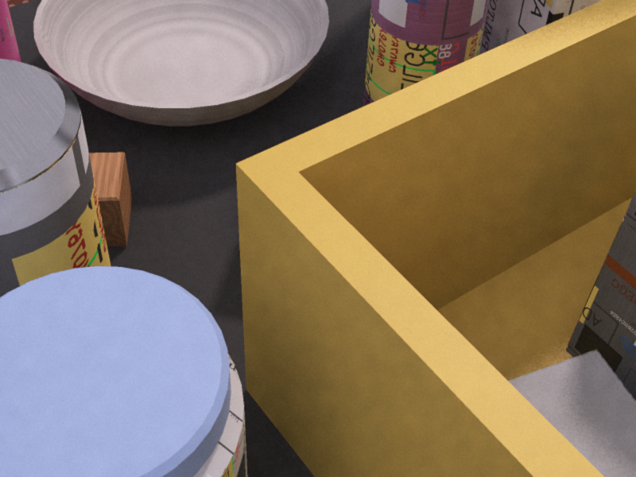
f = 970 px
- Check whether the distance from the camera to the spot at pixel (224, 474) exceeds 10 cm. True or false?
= True
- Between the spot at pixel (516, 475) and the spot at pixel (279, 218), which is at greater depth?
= spot at pixel (279, 218)
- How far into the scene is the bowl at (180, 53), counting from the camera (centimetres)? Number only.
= 52.1
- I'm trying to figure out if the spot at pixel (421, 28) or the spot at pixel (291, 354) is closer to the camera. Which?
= spot at pixel (291, 354)
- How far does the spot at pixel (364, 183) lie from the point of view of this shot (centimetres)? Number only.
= 31.5
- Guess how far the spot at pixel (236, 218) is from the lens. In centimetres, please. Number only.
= 44.4
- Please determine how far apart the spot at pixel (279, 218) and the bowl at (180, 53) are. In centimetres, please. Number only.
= 26.4
